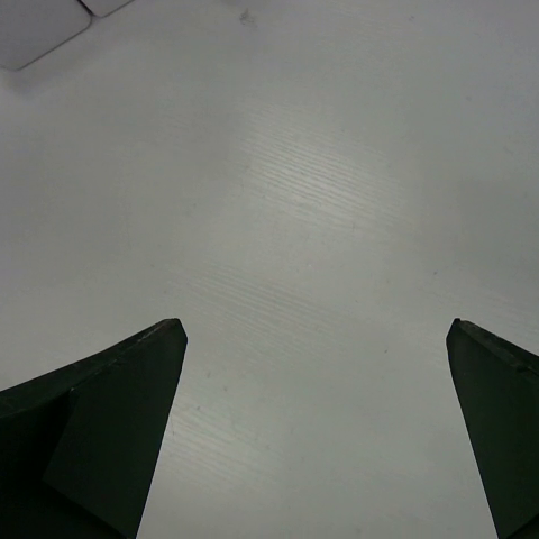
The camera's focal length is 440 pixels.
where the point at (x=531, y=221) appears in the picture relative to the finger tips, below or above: above
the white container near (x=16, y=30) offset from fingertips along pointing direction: 31.2 centimeters
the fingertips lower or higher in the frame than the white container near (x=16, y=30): lower
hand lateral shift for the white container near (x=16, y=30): 25.4 centimeters to the left
